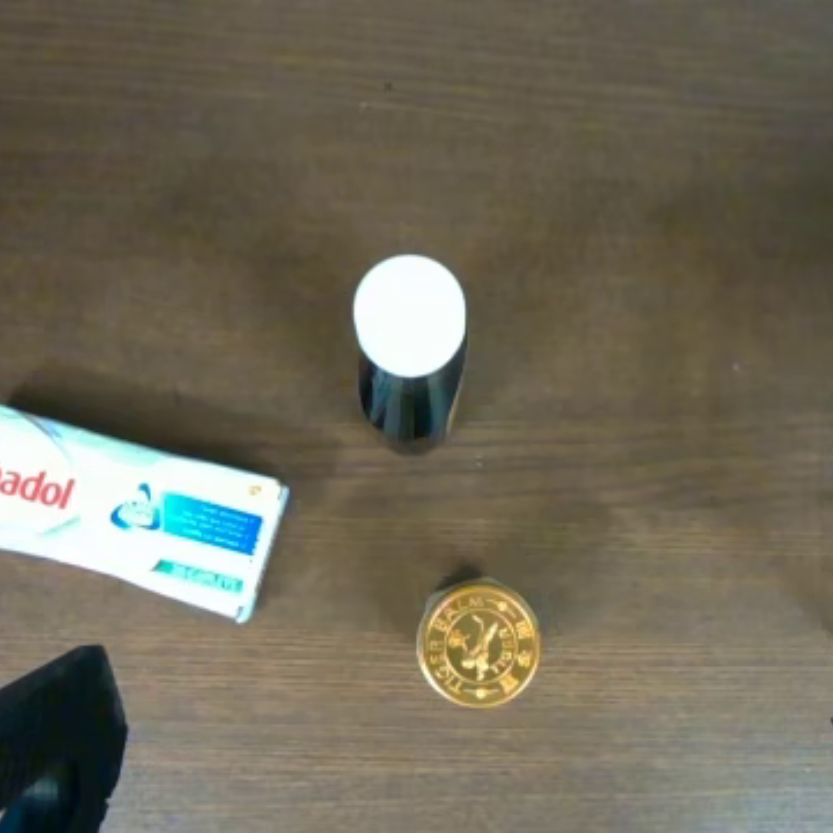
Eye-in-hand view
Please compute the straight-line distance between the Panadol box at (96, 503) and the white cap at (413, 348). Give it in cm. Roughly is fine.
about 14 centimetres
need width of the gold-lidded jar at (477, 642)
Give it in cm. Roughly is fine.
about 4 centimetres
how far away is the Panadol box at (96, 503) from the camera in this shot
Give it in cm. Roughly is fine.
about 26 centimetres
